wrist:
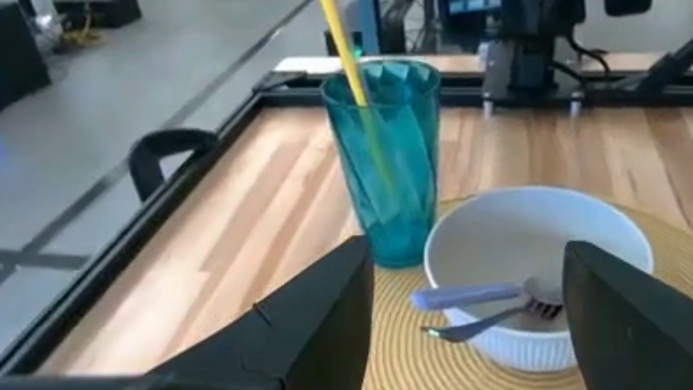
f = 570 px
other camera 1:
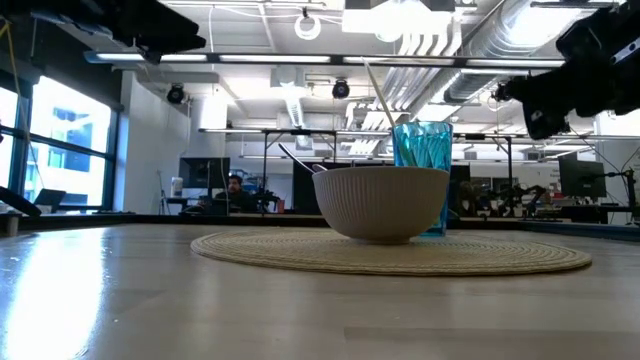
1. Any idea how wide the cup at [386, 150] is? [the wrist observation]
0.074 metres, roughly.
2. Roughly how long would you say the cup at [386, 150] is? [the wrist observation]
About 0.177 metres.
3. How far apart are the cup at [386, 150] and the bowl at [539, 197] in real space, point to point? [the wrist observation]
roughly 0.129 metres
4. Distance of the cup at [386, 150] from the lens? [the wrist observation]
Close to 0.431 metres.
